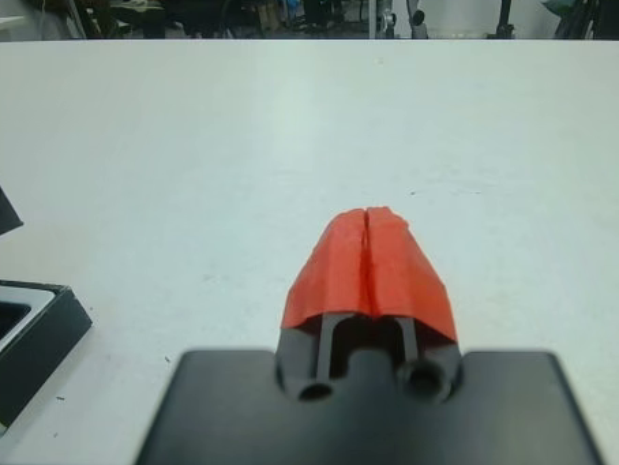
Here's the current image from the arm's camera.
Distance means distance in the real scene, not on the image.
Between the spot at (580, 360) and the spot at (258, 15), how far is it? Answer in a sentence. Between the spot at (258, 15) and the spot at (580, 360), the distance is 236.4 cm.
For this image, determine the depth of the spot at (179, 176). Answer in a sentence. The image puts the spot at (179, 176) at a depth of 27.8 cm.
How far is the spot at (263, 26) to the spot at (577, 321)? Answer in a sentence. Going straight from the spot at (263, 26) to the spot at (577, 321) covers 237.9 cm.
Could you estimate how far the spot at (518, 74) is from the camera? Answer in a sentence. The camera is separated from the spot at (518, 74) by 41.1 cm.
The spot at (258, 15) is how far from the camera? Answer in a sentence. In camera coordinates, the spot at (258, 15) has a depth of 217.3 cm.
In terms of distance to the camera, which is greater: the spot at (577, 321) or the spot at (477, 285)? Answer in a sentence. Checking the spot at (577, 321) against the spot at (477, 285), the farther from the camera turns out to be the spot at (477, 285).
